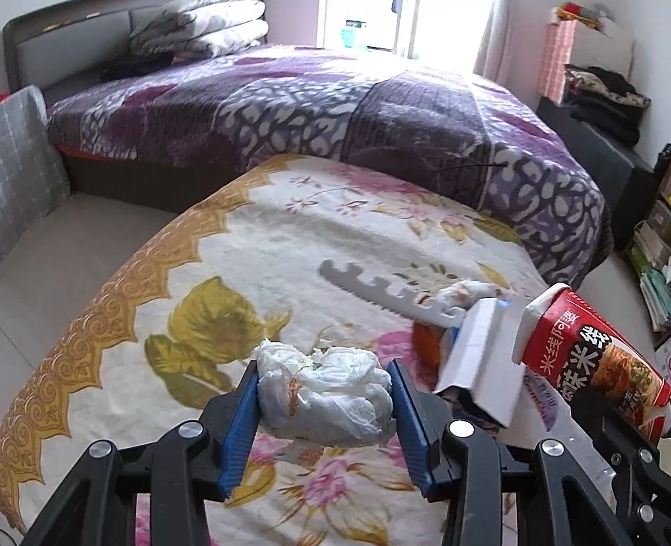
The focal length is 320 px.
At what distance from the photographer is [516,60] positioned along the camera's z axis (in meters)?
1.659

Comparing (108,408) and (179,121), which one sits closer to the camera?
(108,408)

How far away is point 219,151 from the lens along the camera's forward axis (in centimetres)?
62.1

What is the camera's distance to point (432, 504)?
0.618 feet

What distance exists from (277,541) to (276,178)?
0.472 m

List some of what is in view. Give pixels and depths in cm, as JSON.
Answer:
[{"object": "floral-clothed desk", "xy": [208, 321], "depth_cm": 29.2}, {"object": "opened white carton", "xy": [482, 357], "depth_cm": 21.9}, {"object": "crumpled white plastic bag", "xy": [328, 392], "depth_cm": 9.1}, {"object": "orange packet", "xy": [428, 344], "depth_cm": 28.2}, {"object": "purple-quilted bed", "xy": [312, 104], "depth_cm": 56.0}, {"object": "small crumpled tissue", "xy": [462, 292], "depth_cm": 31.2}]

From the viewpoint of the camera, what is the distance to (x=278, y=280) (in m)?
0.337

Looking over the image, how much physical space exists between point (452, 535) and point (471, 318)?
0.797ft

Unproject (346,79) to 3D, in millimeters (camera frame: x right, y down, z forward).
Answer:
(31, -500, 714)

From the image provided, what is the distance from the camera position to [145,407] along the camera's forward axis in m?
0.221

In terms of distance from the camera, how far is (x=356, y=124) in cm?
52.9

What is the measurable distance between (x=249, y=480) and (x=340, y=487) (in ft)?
0.225

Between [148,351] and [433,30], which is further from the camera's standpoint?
[433,30]

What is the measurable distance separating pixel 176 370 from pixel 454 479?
259mm

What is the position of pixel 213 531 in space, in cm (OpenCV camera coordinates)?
(-8.7, 18.5, 16.0)

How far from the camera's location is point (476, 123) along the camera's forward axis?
568mm

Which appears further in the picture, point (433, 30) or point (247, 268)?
point (433, 30)

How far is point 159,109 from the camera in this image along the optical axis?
61.5 centimetres
